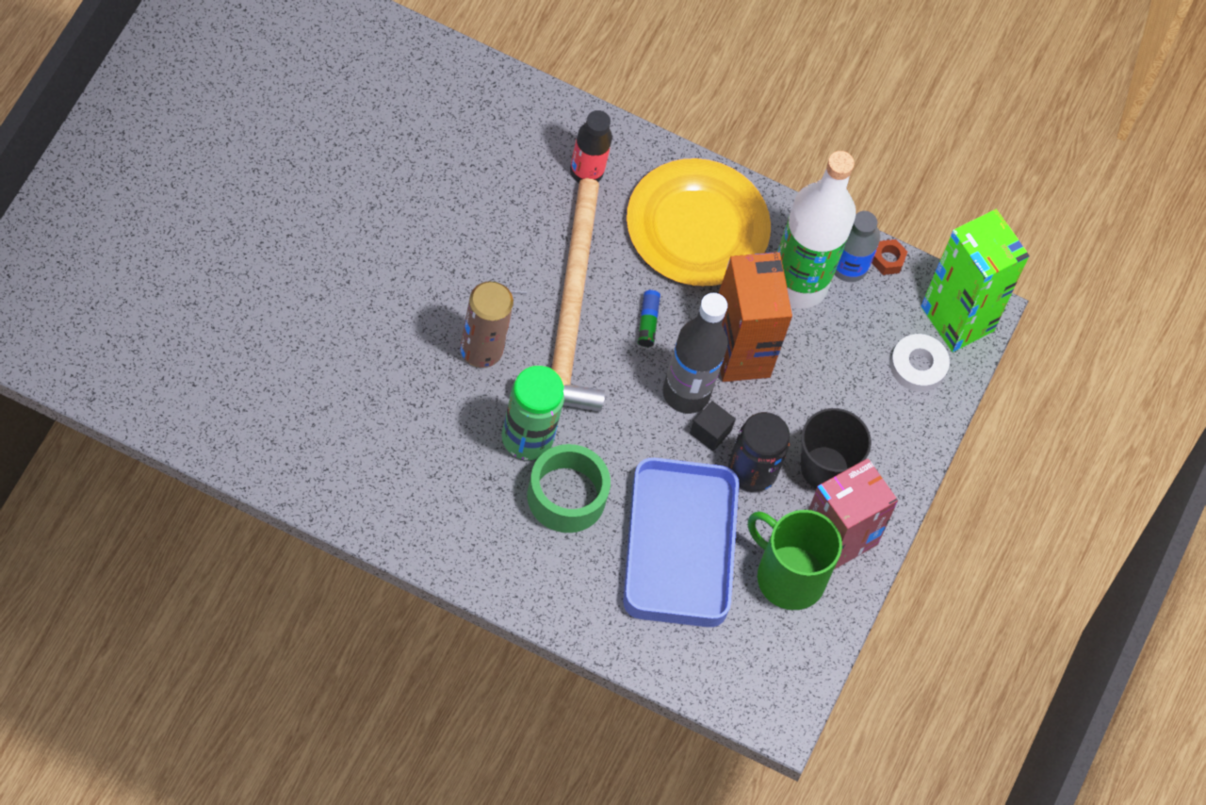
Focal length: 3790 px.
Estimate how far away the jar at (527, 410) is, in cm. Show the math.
Actual size ≈ 6.2 cm
Edges: (508, 406), (559, 419)
Size in pixels = √((559 - 508)² + (419 - 406)²) = 53 px
Depth = focal length · actual size / size in pixels = 3790 · 6.2 / 53 = 443.4 cm
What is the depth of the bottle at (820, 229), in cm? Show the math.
Actual size ≈ 7.5 cm
Edges: (788, 218), (846, 239)
Size in pixels = √((846 - 788)² + (239 - 218)²) = 62 px
Depth = focal length · actual size / size in pixels = 3790 · 7.5 / 62 = 458.5 cm
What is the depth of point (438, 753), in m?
5.25
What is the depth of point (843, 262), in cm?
471.6
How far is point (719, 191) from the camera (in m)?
4.78
